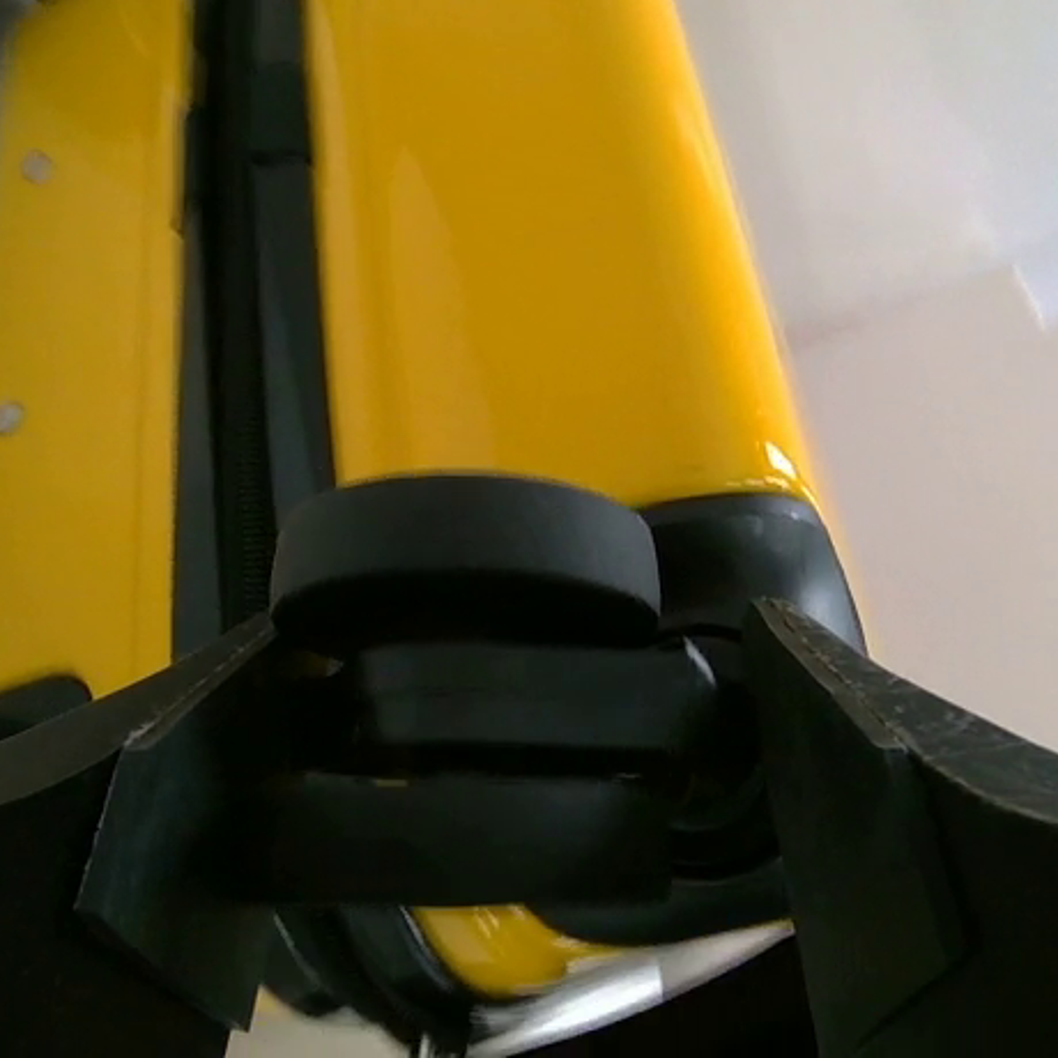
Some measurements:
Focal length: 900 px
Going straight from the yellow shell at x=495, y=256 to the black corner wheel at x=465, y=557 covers 137 millimeters.
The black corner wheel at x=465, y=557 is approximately 22 millimeters in width.
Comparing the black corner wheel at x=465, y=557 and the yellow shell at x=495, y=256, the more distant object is the yellow shell.
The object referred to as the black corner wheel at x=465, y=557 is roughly 51 millimeters long.
